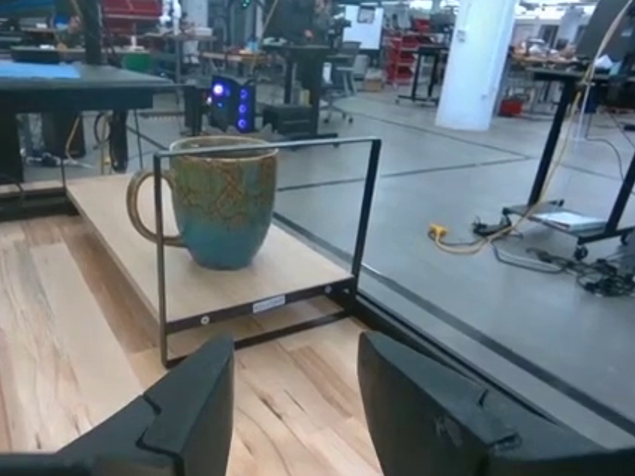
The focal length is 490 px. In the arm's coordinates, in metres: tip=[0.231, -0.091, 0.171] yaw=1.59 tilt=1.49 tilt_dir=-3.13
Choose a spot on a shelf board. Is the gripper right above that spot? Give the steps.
Shelf board: pixel (289, 268)
Going straight down, the gripper lands: below the picture
Gap right in the picture ≈ 0.043 m
Gap up in the picture ≈ 0.355 m
Picture right, in the arm's axes = (cos(yaw), sin(yaw)) = (cos(1.59), sin(1.59)) = (-0.019, 1.000)
Picture up, in the arm's axes = (-sin(yaw), cos(yaw)) = (-1.000, -0.019)
Move = gap right × picture right + gap up × picture up = 0.043 × (-0.019, 1.000) + 0.355 × (-1.000, -0.019) = (-0.356, 0.036) m
Target = tip + move = (0.231, -0.091) + (-0.356, 0.036) = (-0.125, -0.055) m
Distance to move = √((-0.356)² + 0.036²) = 0.358 m
Lined up (within 0.02 m)? 0.358 ≥ 0.02, so no
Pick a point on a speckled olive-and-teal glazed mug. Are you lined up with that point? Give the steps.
Speckled olive-and-teal glazed mug: pixel (220, 183)
Going straight down, the gripper lands: below the picture
Gap right in the picture ≈ -0.032 m
Gap up in the picture ≈ 0.321 m
Picture right, in the arm's axes = (cos(yaw), sin(yaw)) = (cos(1.59), sin(1.59)) = (-0.019, 1.000)
Picture up, in the arm's axes = (-sin(yaw), cos(yaw)) = (-1.000, -0.019)
Move = gap right × picture right + gap up × picture up = -0.032 × (-0.019, 1.000) + 0.321 × (-1.000, -0.019) = (-0.320, -0.038) m
Target = tip + move = (0.231, -0.091) + (-0.320, -0.038) = (-0.089, -0.129) m
Distance to move = √((-0.320)² + (-0.038)²) = 0.322 m
Lined up (within 0.02 m)? 0.322 ≥ 0.02, so no
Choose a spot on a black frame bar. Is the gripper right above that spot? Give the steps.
Black frame bar: pixel (340, 291)
Going straight down, the gripper lands: below the picture
Gap right in the picture ≈ 0.098 m
Gap up in the picture ≈ 0.351 m
Picture right, in the arm's axes = (cos(yaw), sin(yaw)) = (cos(1.59), sin(1.59)) = (-0.019, 1.000)
Picture up, in the arm's axes = (-sin(yaw), cos(yaw)) = (-1.000, -0.019)
Move = gap right × picture right + gap up × picture up = 0.098 × (-0.019, 1.000) + 0.351 × (-1.000, -0.019) = (-0.353, 0.091) m
Target = tip + move = (0.231, -0.091) + (-0.353, 0.091) = (-0.122, 0.000) m
Distance to move = √((-0.353)² + 0.091²) = 0.365 m
Lined up (within 0.02 m)? 0.365 ≥ 0.02, so no
